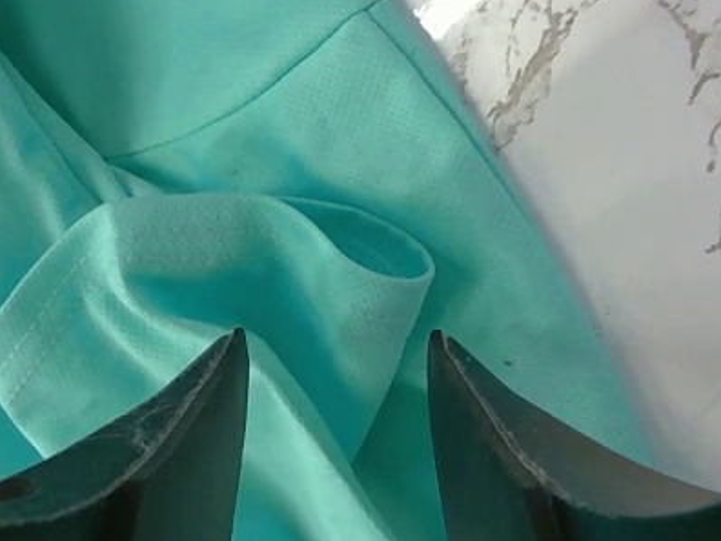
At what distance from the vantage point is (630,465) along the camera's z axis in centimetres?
8.5

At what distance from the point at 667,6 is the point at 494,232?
0.057 metres

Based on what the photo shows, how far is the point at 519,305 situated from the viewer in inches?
6.38

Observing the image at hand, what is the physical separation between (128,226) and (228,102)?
0.155 ft

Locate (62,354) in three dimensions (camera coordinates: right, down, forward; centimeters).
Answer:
(-7.6, 2.1, 17.9)

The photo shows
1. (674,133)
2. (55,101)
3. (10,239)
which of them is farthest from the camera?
(55,101)

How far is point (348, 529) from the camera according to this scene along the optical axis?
0.558 ft

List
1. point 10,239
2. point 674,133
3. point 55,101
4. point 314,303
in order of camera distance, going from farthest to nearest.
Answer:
point 55,101 → point 10,239 → point 314,303 → point 674,133

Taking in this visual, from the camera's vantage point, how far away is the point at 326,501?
17.2cm

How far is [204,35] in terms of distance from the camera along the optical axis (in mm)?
190

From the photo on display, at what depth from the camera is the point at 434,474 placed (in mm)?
184

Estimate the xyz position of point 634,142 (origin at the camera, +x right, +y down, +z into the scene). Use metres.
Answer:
(0.055, -0.026, 0.144)

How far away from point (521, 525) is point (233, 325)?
0.115m

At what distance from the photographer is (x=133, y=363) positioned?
0.181 m

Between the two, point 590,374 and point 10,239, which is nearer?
point 590,374

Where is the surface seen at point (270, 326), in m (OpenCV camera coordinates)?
(-0.022, 0.014, 0.176)

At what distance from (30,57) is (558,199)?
17.6cm

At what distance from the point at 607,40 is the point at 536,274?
51 mm

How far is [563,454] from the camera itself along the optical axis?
88 mm

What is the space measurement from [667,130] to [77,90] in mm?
172

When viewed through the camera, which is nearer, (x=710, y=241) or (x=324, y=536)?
(x=710, y=241)

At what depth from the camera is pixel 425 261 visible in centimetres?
16.5

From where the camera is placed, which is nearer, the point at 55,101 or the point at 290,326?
the point at 290,326
